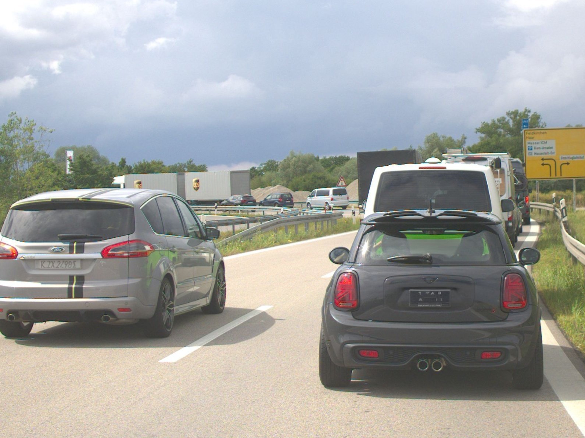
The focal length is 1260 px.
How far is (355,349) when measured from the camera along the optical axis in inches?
369

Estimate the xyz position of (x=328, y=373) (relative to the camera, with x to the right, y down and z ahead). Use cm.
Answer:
(28, 119, 972)

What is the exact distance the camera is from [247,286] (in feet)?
69.1

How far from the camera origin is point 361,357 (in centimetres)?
935

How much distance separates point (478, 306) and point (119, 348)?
4.70 m

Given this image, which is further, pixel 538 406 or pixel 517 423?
pixel 538 406

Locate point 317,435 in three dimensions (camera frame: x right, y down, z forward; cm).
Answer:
(16, 139, 812)

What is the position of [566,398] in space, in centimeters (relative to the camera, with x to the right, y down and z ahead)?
(208, 135, 954)

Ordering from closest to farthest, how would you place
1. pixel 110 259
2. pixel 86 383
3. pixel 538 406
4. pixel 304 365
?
1. pixel 538 406
2. pixel 86 383
3. pixel 304 365
4. pixel 110 259

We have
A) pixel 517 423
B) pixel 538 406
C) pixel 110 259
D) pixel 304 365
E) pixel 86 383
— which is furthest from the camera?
pixel 110 259

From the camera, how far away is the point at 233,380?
34.3 ft

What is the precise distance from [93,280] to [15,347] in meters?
1.39

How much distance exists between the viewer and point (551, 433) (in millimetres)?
8292

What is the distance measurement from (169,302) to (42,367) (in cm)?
220

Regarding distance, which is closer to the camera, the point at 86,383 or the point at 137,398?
the point at 137,398

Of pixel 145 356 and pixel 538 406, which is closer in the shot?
pixel 538 406

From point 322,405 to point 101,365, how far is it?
10.3 feet

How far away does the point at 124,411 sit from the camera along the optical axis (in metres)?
9.11

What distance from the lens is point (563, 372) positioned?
11.0 metres

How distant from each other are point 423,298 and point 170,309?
4.70 meters

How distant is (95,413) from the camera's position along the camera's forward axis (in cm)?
890

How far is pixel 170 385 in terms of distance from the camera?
33.5 feet

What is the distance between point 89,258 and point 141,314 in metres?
0.77
